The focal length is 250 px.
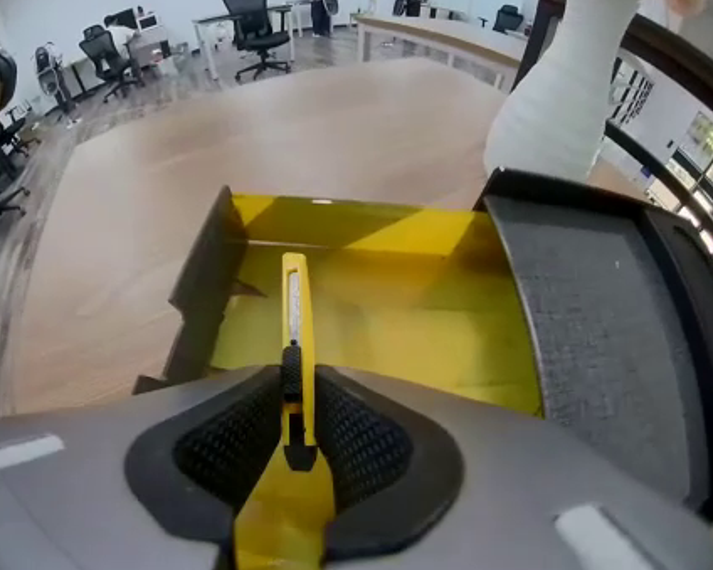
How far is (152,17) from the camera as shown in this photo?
171.5 cm

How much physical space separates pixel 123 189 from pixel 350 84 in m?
0.38

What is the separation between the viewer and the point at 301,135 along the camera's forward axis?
26.1cm

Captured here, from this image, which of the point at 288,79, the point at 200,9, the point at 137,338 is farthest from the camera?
the point at 200,9

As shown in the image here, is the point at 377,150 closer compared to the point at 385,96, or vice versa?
the point at 377,150

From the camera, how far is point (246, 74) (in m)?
2.26

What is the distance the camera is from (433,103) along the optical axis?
13.52 inches

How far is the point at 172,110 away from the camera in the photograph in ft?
0.89

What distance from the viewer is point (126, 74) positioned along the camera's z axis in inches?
85.72

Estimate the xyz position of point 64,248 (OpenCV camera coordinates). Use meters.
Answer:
(-0.286, -0.023, 0.150)

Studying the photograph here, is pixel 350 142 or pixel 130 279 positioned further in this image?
pixel 350 142

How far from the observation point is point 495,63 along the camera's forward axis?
2.222ft

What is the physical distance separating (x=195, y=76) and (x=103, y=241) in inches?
155.03

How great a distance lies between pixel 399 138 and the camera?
0.919ft

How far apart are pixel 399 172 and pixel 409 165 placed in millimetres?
19

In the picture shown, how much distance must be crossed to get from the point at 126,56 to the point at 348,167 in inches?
181.59

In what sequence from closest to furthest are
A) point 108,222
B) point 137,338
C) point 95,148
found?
point 137,338 → point 108,222 → point 95,148

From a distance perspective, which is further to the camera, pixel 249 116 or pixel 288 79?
pixel 288 79

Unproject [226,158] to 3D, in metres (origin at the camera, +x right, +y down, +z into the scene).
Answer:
(-0.138, -0.135, 0.227)

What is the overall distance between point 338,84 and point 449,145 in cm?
22.0

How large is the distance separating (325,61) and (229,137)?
367.1 cm

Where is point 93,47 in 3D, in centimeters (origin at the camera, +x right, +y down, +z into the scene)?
(-319.9, -291.7, 121.8)

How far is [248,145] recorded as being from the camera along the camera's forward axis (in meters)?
0.24
